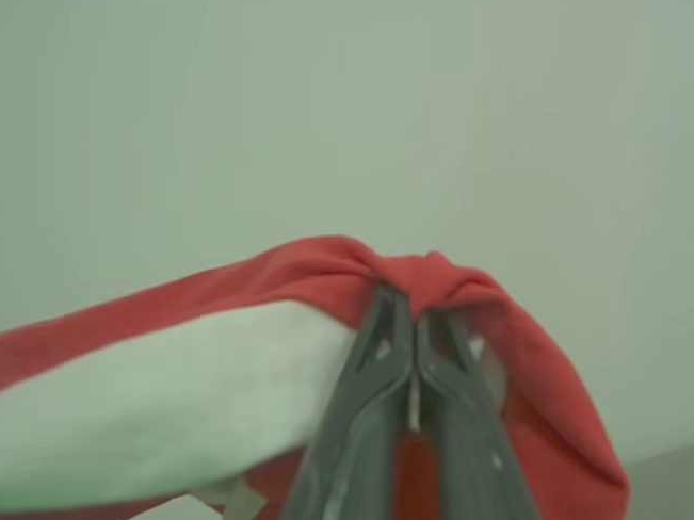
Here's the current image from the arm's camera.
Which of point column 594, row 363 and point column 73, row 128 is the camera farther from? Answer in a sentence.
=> Point column 594, row 363 is farther.
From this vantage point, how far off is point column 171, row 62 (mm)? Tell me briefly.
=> Roughly 508mm.
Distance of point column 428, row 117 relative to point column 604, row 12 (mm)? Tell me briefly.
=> 302mm or so.
